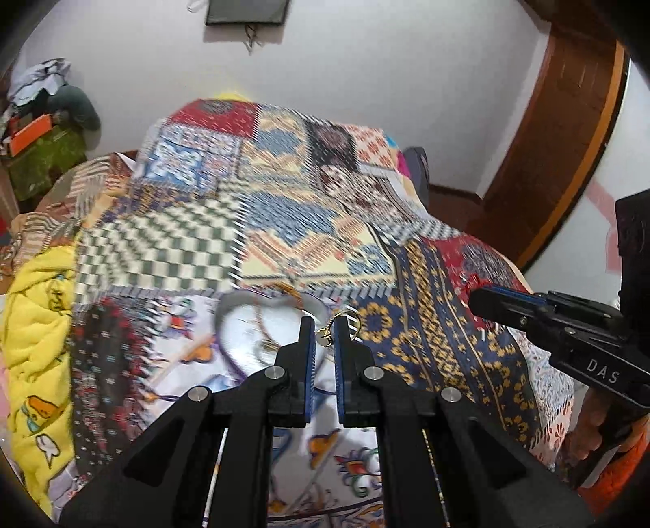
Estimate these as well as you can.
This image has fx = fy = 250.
Q: Which has the lower depth value, the spot at [377, 180] or the spot at [132, 138]?
A: the spot at [377, 180]
Q: Could you work out the distance between the spot at [295, 85] and the spot at [452, 364]?
A: 141.1 cm
Q: How far back from the lens is the spot at [410, 80]?
A: 115.3 cm
Q: What's the camera's distance to the spot at [312, 211]?
A: 32.4 cm
Q: Is the spot at [535, 248] farther from the camera than the spot at [452, 364]?
A: yes
Q: From the spot at [132, 138], how far is the spot at [535, 248]?
A: 228.6 cm
Q: how far away is the spot at [295, 85] from the camera in this shot
A: 110.3 cm
Q: Give me the direct distance from the spot at [377, 180] to the spot at [312, 211].
A: 37.6 cm
